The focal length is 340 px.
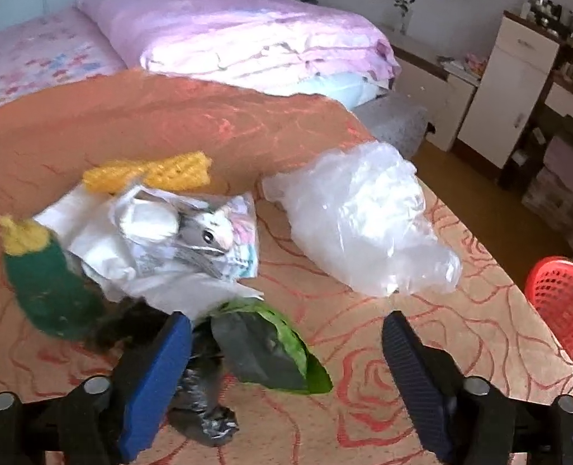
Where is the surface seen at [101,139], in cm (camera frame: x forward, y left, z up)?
(27.2, 16.7, 8.4)

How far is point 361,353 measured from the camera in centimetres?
17.2

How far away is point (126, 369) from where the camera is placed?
7.8 centimetres

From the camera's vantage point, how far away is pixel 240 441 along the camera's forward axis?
0.431ft

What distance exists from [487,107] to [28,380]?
173.7cm

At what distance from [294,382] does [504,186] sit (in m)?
1.75

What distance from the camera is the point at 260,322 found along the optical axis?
0.12 m

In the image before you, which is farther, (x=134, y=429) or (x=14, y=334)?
(x=14, y=334)

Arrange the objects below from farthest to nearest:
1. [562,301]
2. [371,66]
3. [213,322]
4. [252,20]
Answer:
1. [371,66]
2. [252,20]
3. [562,301]
4. [213,322]

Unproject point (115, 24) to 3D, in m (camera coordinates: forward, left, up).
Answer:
(0.764, 0.485, 0.595)

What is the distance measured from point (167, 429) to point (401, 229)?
0.477 feet

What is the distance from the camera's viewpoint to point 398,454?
5.27 inches

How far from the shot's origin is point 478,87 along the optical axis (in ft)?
4.33

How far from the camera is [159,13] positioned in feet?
2.38

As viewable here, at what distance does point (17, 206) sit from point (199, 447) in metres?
0.21

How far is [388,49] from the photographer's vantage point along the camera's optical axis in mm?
1044

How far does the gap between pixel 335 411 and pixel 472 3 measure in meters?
2.10

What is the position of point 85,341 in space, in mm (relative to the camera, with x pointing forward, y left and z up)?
(148, 102, -56)

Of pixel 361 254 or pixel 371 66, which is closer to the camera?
pixel 361 254

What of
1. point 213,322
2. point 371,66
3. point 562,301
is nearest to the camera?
point 213,322

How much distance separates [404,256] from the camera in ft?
0.53

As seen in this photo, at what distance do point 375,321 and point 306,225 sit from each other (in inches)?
2.66

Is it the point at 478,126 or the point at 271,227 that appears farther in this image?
the point at 478,126
